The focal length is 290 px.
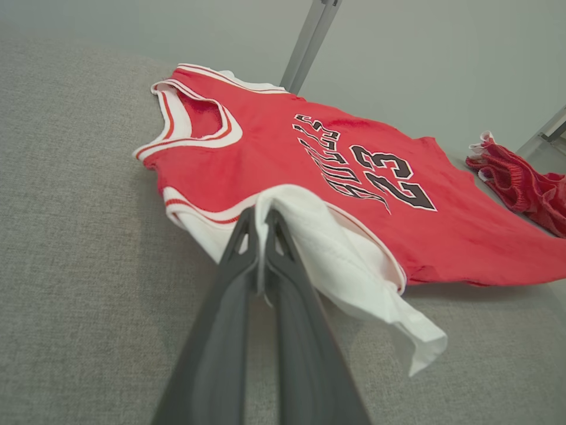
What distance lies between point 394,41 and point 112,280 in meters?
0.809

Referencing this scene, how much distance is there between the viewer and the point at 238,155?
205 millimetres

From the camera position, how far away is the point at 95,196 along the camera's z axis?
0.538ft

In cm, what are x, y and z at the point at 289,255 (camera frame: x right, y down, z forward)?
(0.2, 1.2, 8.4)

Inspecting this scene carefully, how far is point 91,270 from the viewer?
5.44 inches

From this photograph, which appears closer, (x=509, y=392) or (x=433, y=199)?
(x=509, y=392)

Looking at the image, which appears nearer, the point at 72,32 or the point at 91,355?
the point at 91,355

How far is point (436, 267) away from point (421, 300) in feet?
0.088

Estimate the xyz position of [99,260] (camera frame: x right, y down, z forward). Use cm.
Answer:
(-9.7, 2.6, 14.3)

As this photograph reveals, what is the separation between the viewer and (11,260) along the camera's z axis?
0.125 metres

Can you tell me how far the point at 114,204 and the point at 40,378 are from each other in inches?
3.73

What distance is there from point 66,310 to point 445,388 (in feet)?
0.730

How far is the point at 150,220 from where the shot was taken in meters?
0.170

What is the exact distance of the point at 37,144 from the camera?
17.0 cm

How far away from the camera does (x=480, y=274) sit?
23.5 cm

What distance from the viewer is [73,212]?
0.152 meters

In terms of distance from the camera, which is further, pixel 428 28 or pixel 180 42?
pixel 428 28

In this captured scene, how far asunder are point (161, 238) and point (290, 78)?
0.648 meters

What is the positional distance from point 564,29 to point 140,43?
1091 mm

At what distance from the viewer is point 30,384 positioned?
4.12 inches

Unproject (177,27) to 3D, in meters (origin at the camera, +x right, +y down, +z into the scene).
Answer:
(-0.217, -0.386, 0.560)

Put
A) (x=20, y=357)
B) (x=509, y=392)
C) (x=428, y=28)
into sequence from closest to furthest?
(x=20, y=357), (x=509, y=392), (x=428, y=28)

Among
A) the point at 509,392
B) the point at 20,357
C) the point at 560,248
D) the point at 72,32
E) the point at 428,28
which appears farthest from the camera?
the point at 428,28
